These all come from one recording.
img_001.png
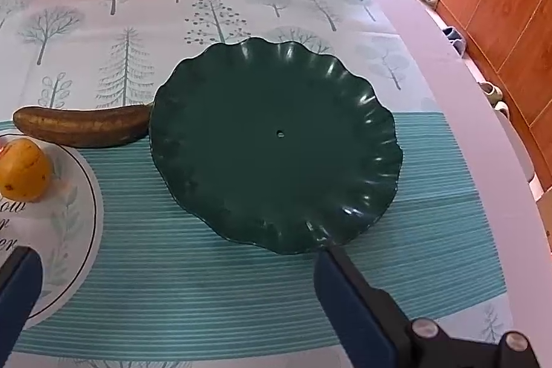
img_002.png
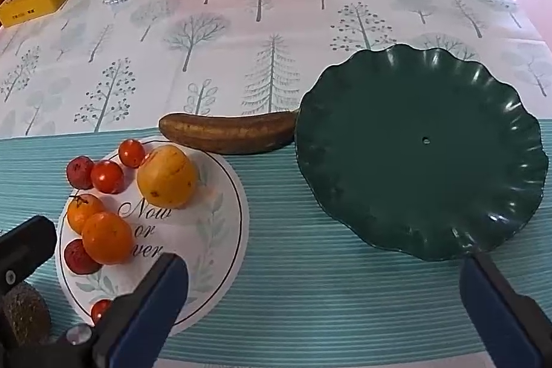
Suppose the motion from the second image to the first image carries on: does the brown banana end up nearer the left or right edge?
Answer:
Left.
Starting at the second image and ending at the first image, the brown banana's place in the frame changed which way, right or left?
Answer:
Left.
